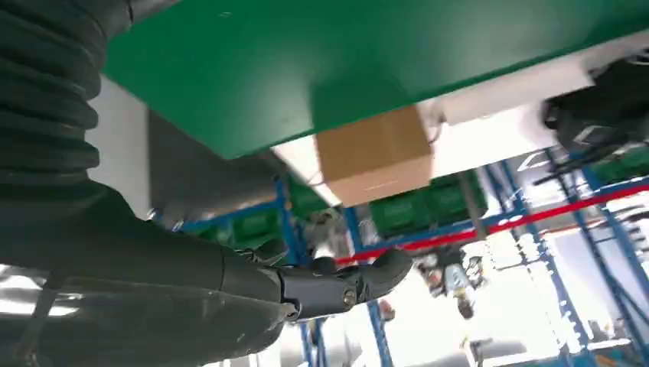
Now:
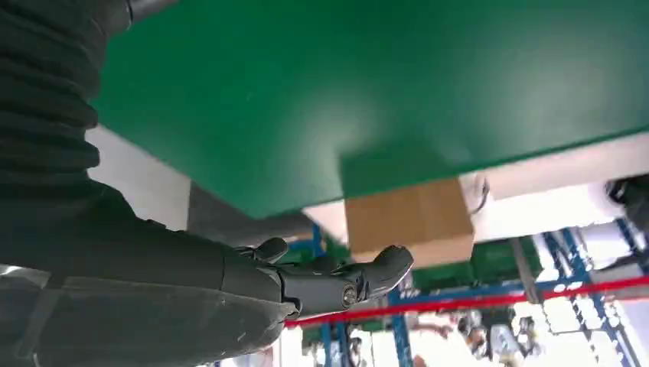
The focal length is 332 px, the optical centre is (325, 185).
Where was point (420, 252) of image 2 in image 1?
[386, 178]
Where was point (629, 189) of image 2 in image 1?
[558, 114]
